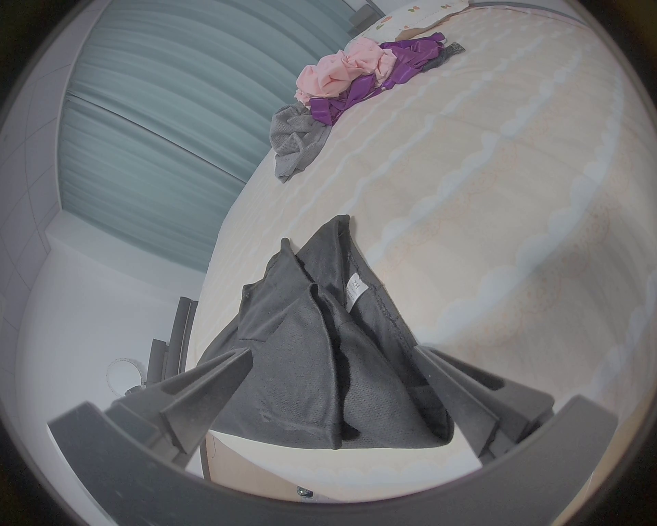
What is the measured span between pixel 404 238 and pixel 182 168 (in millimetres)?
1943

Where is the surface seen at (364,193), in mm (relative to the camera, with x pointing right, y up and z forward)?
(38, 73, 177)

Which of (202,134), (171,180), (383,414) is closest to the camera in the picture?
(383,414)

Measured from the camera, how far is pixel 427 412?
68mm

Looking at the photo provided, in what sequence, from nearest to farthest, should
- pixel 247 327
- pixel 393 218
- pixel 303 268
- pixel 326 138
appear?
pixel 393 218 → pixel 303 268 → pixel 247 327 → pixel 326 138

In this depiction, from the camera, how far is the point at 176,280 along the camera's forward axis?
1.940m

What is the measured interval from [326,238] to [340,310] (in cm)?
7.2

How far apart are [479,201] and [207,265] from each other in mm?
2769

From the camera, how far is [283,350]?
0.151 metres

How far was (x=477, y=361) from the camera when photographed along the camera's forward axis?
0.219 feet

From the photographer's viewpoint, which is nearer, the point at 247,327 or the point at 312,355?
the point at 312,355

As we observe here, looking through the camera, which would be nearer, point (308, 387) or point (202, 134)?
point (308, 387)

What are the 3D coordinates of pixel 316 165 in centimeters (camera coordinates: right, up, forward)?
(-2.1, 17.9, 30.0)

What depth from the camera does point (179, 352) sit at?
1.590m

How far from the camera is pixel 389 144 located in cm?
17.5

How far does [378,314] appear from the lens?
11.9cm

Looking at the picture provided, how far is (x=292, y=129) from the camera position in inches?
12.45

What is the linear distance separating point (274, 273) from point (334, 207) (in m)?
0.116

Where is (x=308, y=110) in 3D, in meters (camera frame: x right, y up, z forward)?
(-0.045, 0.351, 0.330)

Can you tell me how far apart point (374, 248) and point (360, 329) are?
0.066 m

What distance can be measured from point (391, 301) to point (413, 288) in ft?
0.057

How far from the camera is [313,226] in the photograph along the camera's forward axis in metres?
0.226

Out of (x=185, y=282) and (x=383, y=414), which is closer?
(x=383, y=414)
